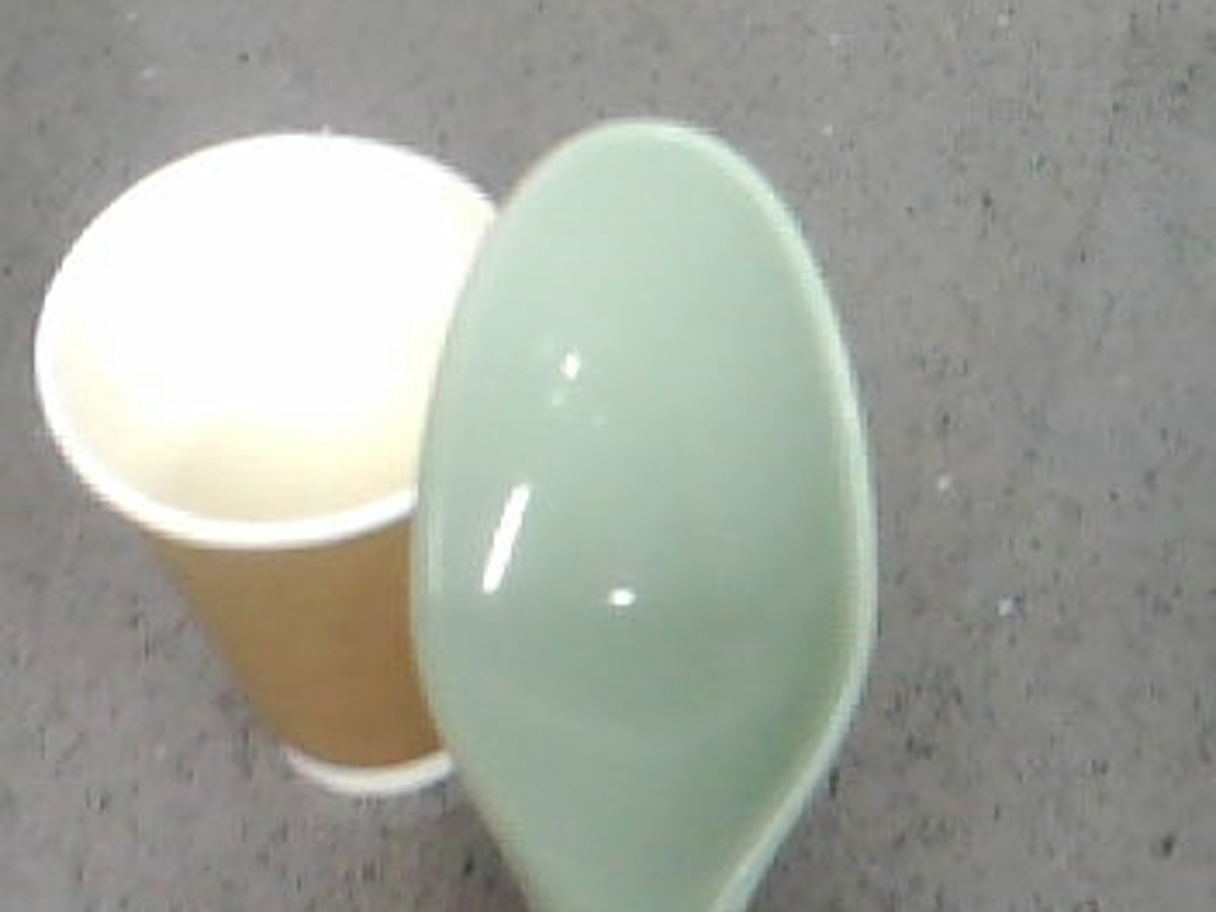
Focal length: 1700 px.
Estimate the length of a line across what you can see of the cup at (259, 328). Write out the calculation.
True size ≈ 10.1 cm
Edges: (233, 675), (274, 135)
Apparent size = √((274 − 233)² + (675 − 135)²) = 542 px
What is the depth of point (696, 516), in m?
0.136
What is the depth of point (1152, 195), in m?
0.478
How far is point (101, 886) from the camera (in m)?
0.384
